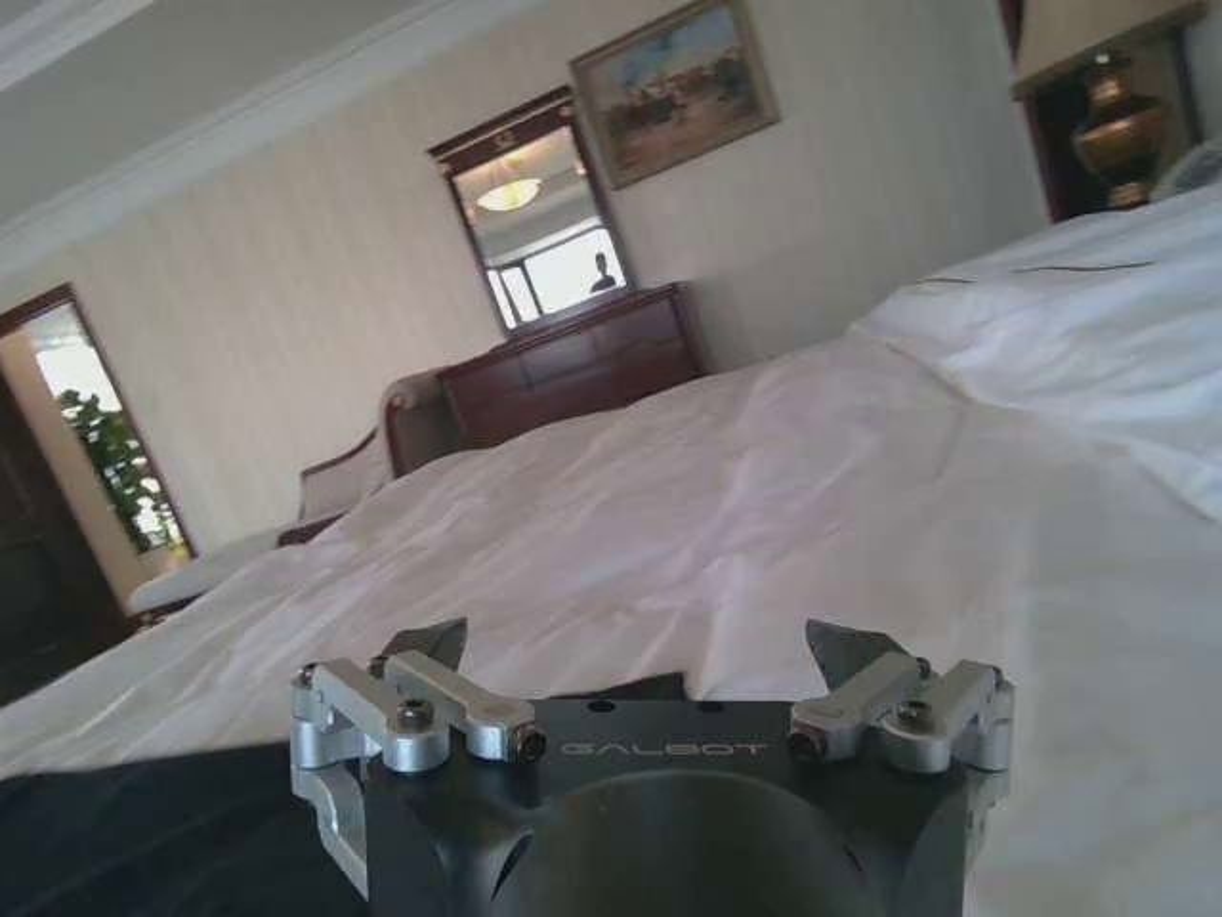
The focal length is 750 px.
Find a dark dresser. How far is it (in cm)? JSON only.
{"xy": [625, 348], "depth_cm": 316.8}
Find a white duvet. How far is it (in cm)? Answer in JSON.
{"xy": [978, 478], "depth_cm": 50.5}
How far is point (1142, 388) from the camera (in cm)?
44.7
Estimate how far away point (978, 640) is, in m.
0.335
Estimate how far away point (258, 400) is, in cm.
410.9
